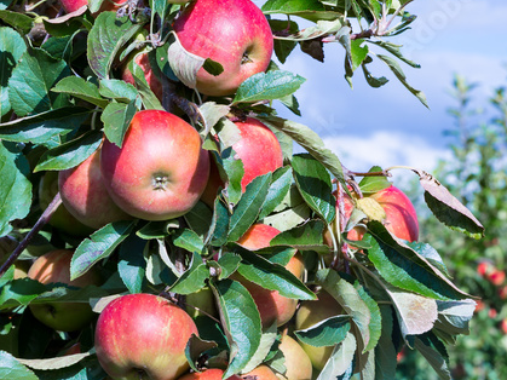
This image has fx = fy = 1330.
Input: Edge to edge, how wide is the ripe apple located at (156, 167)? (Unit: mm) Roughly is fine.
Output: ~79 mm
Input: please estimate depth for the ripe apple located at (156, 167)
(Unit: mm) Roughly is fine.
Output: ~972 mm
